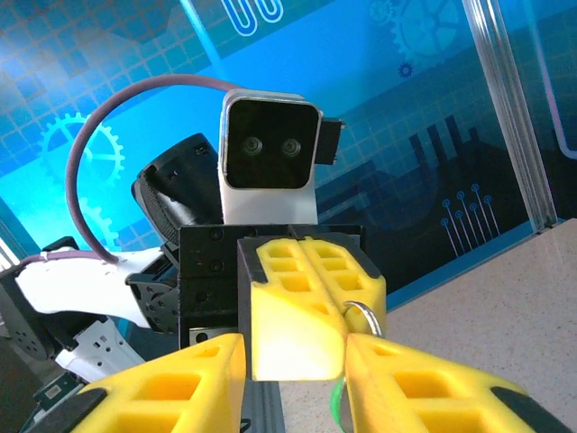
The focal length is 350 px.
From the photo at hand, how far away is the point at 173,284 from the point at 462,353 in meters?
0.495

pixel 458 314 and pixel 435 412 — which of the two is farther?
pixel 458 314

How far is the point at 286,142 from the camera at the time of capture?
163mm

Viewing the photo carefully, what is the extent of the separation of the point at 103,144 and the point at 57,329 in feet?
1.271

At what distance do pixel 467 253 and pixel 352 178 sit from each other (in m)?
0.338

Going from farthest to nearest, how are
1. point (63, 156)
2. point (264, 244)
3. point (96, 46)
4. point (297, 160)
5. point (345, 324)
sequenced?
point (63, 156)
point (96, 46)
point (297, 160)
point (264, 244)
point (345, 324)

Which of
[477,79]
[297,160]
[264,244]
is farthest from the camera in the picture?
[477,79]

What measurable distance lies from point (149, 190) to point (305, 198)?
11.6cm

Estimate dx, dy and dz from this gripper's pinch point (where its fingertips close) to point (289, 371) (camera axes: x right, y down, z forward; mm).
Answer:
(-1, 12, 16)

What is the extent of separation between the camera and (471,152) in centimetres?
76.2

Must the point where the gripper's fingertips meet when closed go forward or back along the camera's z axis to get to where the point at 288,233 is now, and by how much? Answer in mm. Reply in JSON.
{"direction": "forward", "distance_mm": 78}

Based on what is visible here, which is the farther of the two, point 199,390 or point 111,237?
point 111,237

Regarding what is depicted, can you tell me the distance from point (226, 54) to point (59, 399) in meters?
0.926

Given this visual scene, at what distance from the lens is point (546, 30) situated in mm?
599

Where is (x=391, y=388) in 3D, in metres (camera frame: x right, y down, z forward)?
(0.019, 0.031, 0.065)

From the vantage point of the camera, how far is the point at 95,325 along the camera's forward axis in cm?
43.3

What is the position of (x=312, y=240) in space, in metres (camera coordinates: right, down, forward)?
(0.010, 0.009, 0.155)

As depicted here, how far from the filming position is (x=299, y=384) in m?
0.674

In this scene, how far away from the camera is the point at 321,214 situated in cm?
75.2

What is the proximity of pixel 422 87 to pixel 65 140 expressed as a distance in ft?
2.315

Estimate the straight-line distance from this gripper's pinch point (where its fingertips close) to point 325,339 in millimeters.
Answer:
13

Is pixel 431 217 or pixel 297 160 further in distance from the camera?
pixel 431 217

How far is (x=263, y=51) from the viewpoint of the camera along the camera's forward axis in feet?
2.168

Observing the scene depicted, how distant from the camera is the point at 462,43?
0.704m

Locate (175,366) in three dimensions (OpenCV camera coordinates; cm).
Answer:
(-2.4, 3.0, 7.3)

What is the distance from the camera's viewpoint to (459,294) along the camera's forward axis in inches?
27.20

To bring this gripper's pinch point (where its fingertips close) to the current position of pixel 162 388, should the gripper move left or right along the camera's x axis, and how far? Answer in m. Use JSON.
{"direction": "left", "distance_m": 0.028}
